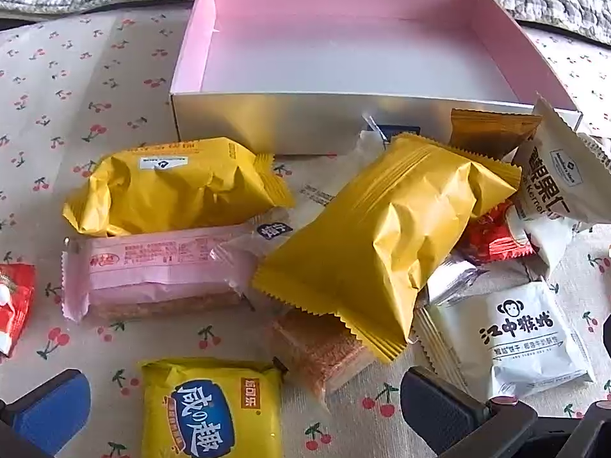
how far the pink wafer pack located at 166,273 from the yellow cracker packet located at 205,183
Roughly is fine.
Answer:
2 inches
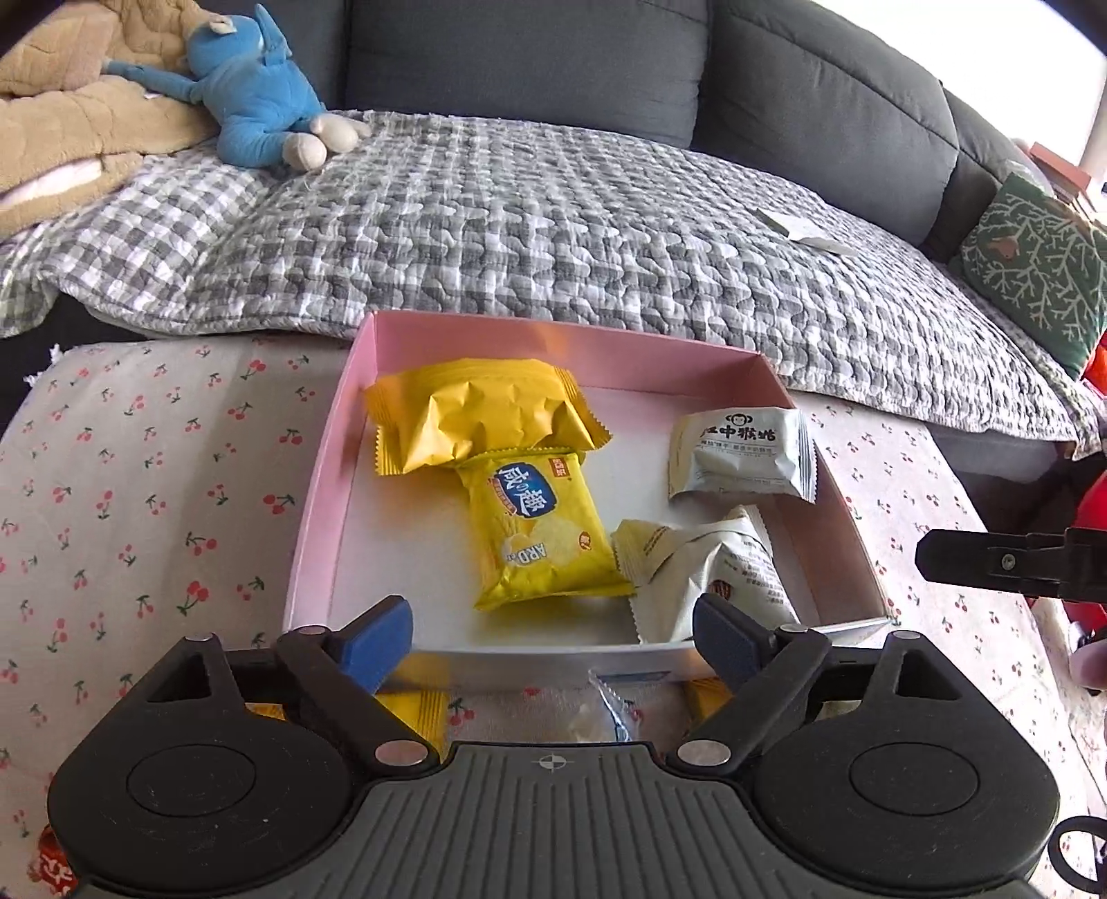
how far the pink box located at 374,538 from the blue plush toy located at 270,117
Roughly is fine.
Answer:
21 inches
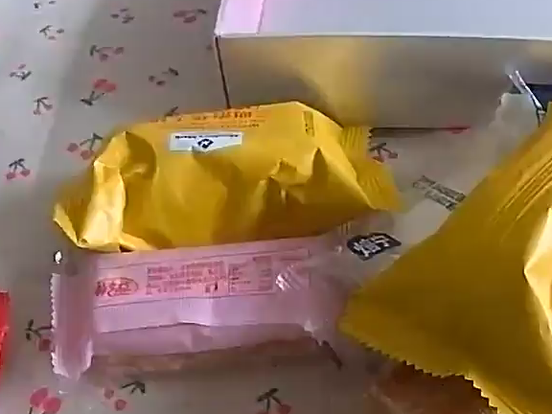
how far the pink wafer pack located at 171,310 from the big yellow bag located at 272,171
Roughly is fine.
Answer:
2 inches
